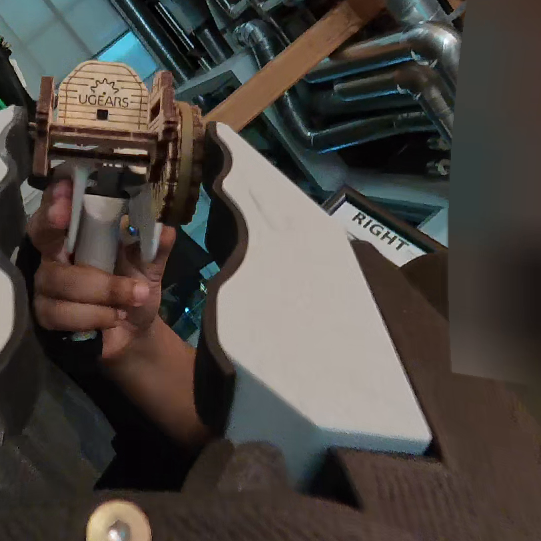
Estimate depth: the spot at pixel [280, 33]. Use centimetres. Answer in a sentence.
The spot at pixel [280, 33] is at a depth of 417.8 cm.
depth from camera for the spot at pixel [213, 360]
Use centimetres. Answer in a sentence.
The distance between the lens and the spot at pixel [213, 360] is 7.7 cm.
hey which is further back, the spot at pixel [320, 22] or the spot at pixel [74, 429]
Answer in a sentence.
Between the spot at pixel [320, 22] and the spot at pixel [74, 429], the greater distance from the camera belongs to the spot at pixel [320, 22].
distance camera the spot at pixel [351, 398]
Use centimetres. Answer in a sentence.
The spot at pixel [351, 398] lies at roughly 7.5 cm from the camera.
